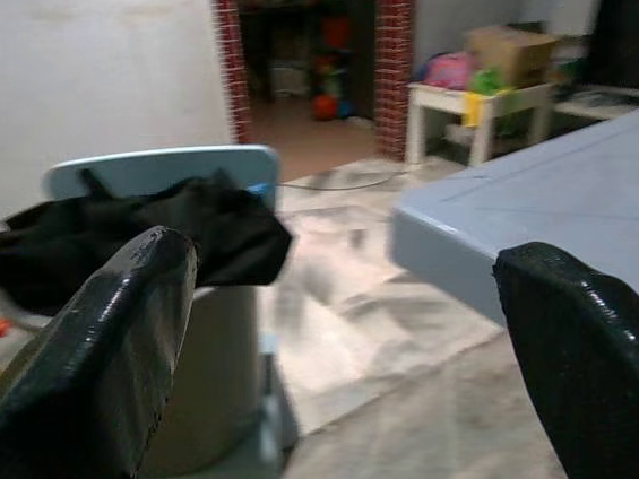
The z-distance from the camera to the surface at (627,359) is 6.3 cm.
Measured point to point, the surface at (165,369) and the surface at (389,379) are 103.7 cm apart.
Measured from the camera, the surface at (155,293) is 7.4 cm away.
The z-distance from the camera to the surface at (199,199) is 51.3 cm.
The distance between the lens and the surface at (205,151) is 72.5 cm.
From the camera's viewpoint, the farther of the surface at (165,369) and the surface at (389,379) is the surface at (389,379).
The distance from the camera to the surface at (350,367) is 110.0 cm.
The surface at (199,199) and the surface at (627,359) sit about 48.7 cm from each other.
